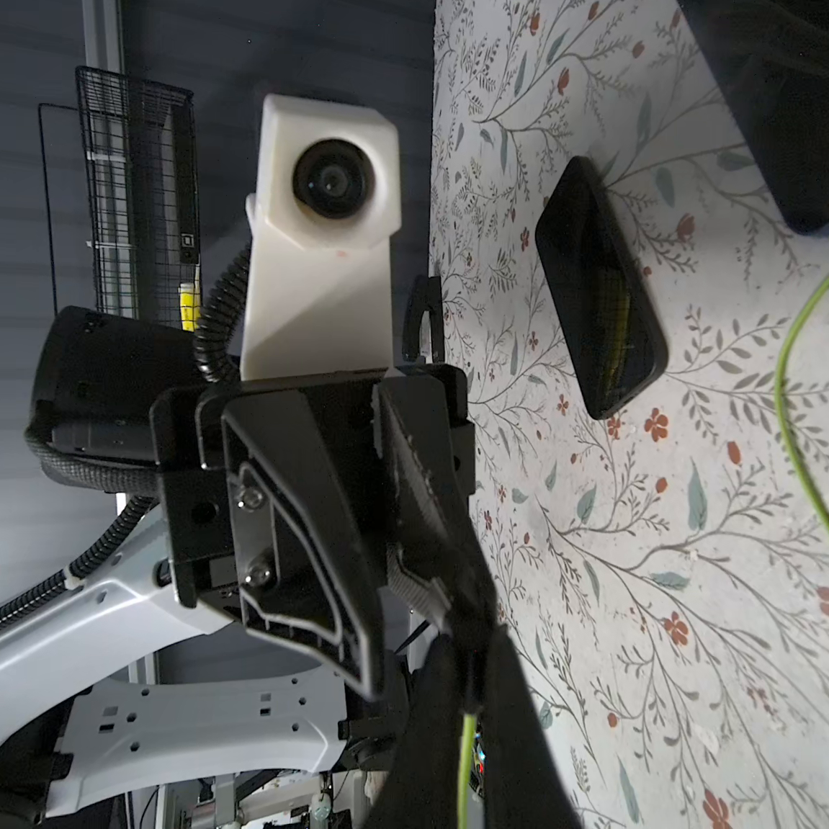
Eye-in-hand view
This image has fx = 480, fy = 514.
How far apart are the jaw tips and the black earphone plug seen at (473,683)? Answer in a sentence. The fingertips are 14 mm from the black earphone plug seen at (473,683).
